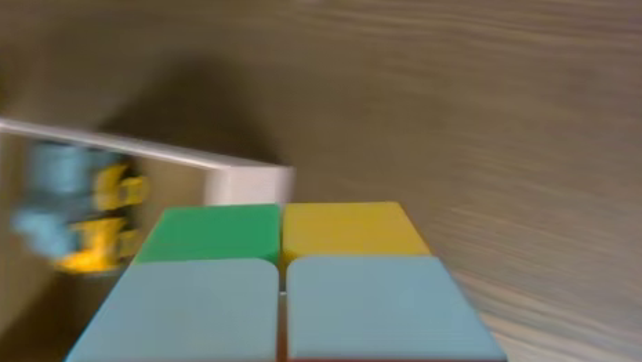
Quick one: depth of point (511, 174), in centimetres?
28.5 centimetres.
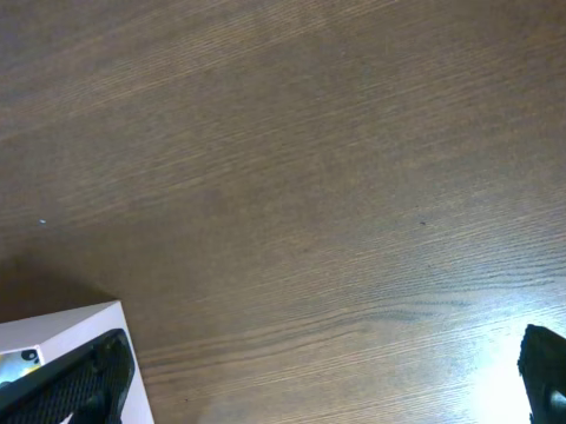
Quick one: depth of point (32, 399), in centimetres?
6.8 centimetres.
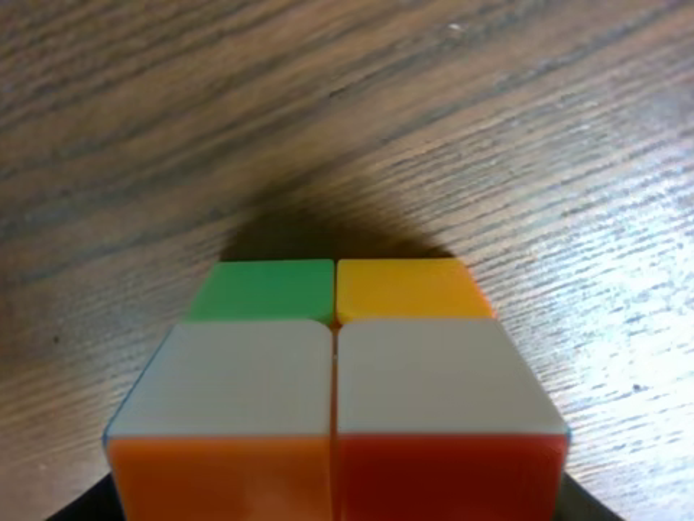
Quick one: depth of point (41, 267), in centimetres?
9.4 centimetres.
